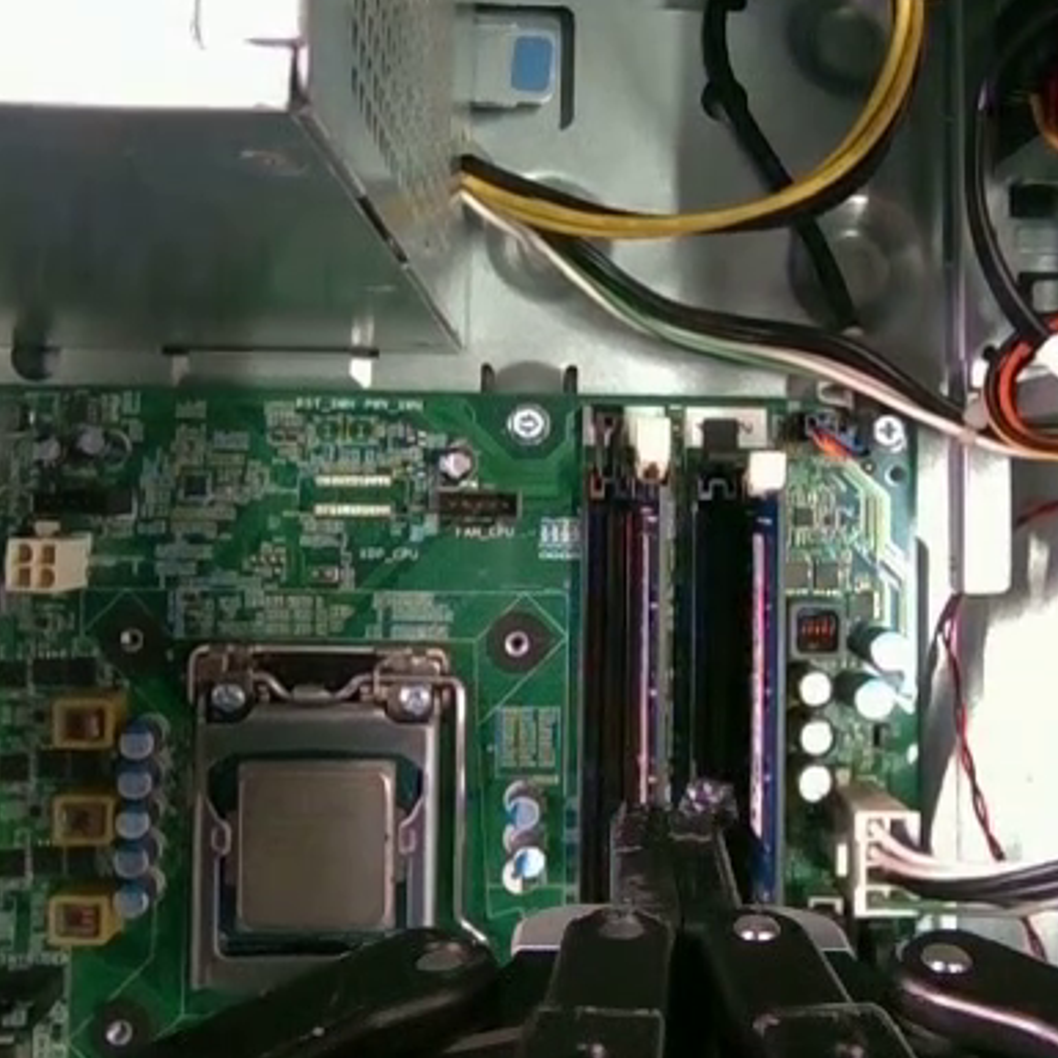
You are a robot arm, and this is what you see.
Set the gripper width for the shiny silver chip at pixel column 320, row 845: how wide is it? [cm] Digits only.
3.0
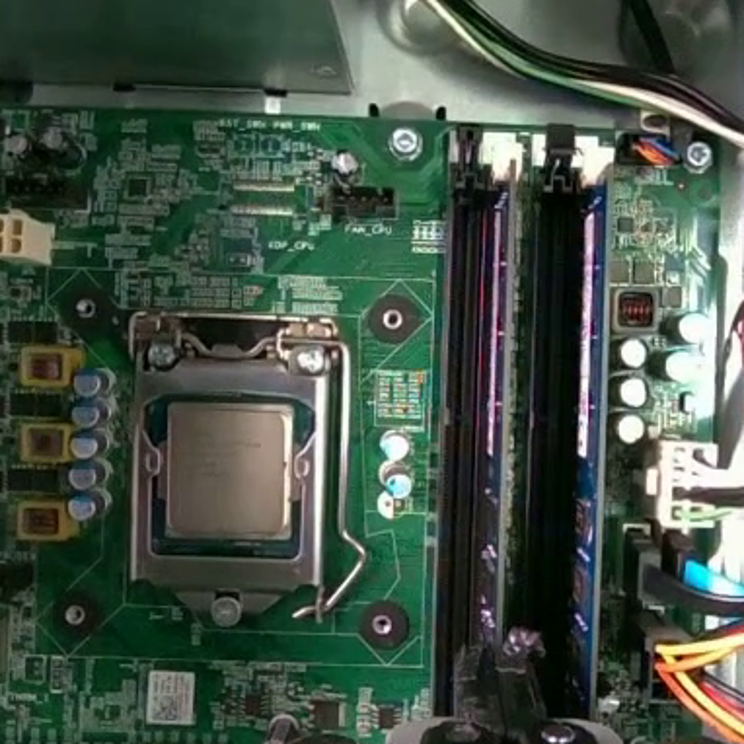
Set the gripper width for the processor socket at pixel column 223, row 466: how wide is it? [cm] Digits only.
3.0
